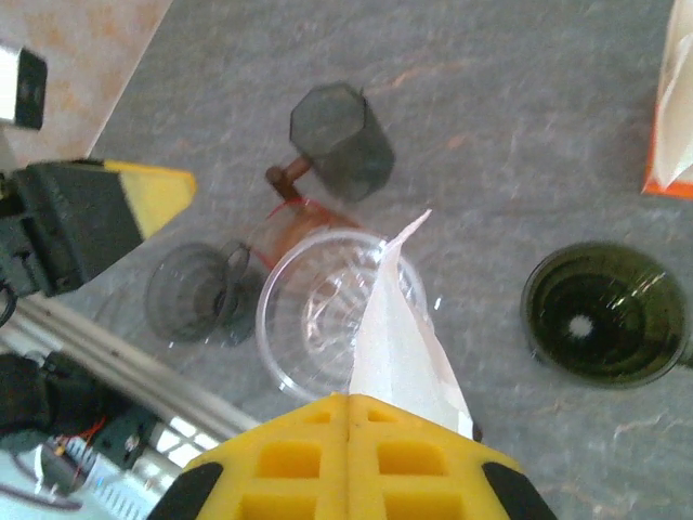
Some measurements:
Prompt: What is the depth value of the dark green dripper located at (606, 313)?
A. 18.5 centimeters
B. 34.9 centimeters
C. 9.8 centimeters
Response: B. 34.9 centimeters

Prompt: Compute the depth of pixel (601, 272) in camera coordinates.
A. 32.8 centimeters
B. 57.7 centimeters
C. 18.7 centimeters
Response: A. 32.8 centimeters

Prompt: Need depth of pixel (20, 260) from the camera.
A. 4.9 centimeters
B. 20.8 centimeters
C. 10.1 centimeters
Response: B. 20.8 centimeters

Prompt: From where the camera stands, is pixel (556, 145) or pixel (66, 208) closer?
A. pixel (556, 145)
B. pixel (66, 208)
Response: B. pixel (66, 208)

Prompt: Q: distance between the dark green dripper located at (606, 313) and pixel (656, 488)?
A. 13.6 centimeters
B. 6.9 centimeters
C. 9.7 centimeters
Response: A. 13.6 centimeters

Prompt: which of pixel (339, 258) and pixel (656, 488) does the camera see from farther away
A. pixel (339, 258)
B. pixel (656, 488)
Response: B. pixel (656, 488)

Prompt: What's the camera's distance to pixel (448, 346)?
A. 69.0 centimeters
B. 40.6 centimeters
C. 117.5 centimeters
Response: B. 40.6 centimeters

